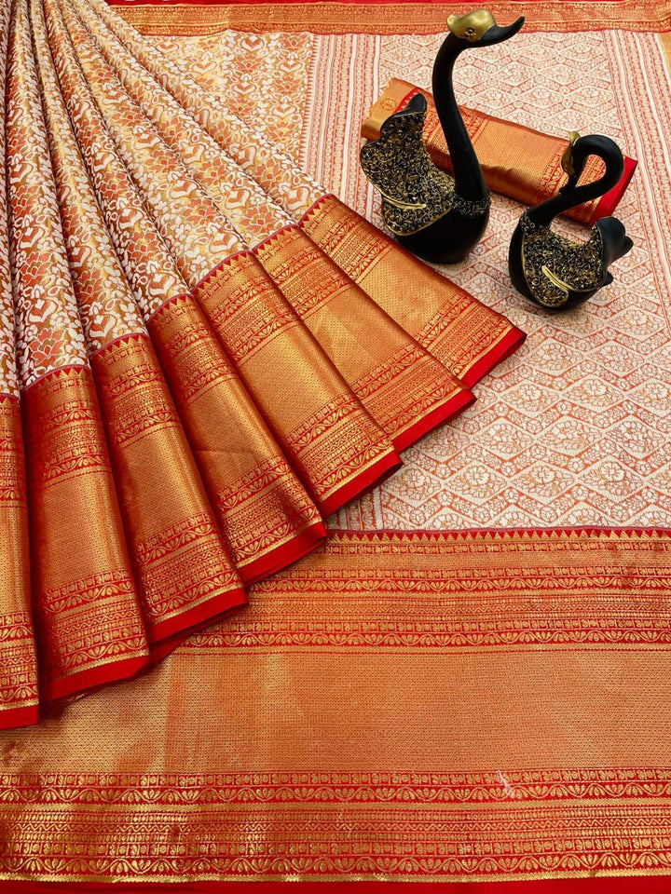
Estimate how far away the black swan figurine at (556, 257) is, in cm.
124.0
